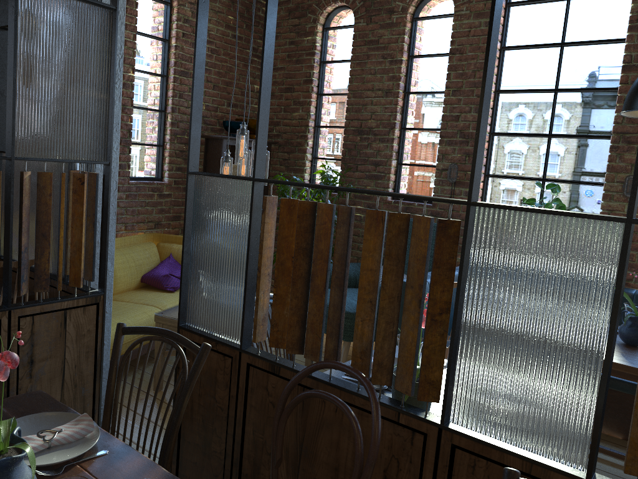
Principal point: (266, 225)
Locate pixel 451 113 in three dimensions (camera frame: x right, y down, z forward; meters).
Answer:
(1.49, -0.91, 4.45)

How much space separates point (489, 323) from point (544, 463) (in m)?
0.34

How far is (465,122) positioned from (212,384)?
327 centimetres

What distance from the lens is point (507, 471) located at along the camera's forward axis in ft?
3.66

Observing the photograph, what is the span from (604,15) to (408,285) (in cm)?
363

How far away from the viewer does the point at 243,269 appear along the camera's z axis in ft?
6.34

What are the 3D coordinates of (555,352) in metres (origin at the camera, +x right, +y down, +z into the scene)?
(0.68, 0.30, 1.30)

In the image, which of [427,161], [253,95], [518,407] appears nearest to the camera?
[518,407]

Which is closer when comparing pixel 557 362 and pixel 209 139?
pixel 557 362

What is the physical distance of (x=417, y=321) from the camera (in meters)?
1.50

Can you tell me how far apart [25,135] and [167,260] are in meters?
2.57

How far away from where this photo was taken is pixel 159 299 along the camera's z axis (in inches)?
162

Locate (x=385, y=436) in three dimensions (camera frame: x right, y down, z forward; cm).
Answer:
(34, 60, 157)

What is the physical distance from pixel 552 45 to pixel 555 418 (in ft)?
12.2

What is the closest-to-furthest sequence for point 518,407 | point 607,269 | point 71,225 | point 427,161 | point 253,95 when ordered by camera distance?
1. point 607,269
2. point 518,407
3. point 71,225
4. point 427,161
5. point 253,95

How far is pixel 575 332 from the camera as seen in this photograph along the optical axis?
1271 mm

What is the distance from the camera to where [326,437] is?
5.60ft

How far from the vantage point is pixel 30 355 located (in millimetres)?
2282

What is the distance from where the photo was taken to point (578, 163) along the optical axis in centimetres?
414

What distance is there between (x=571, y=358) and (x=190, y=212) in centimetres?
133

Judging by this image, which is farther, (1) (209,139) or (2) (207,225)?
(1) (209,139)

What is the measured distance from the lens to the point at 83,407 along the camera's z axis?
251cm

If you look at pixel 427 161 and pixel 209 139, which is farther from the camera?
pixel 209 139
